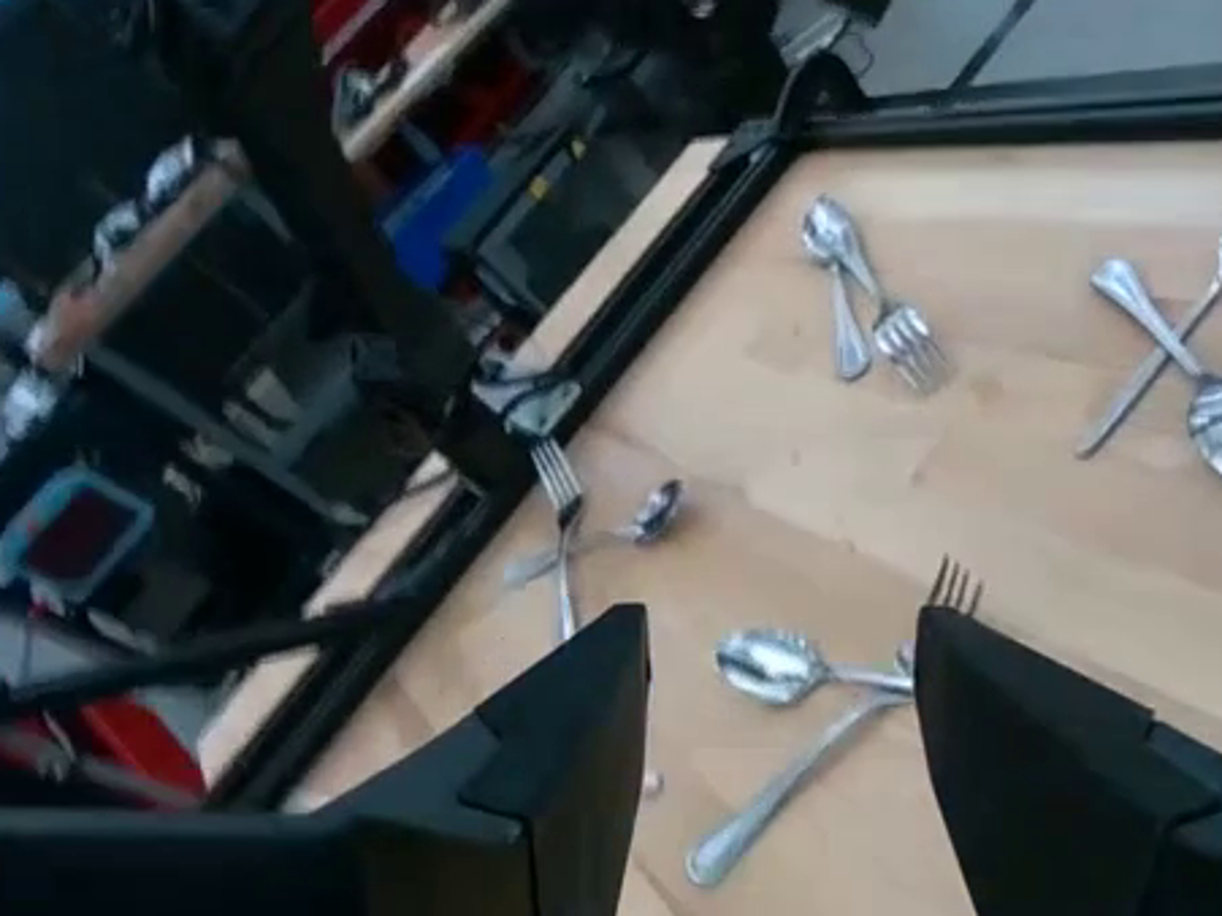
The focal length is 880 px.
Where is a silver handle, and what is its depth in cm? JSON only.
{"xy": [727, 844], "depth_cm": 40.2}
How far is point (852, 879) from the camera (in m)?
0.361
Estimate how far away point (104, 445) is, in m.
2.279
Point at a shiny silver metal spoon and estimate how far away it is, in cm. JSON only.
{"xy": [773, 668], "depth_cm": 43.5}
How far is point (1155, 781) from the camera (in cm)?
6.3
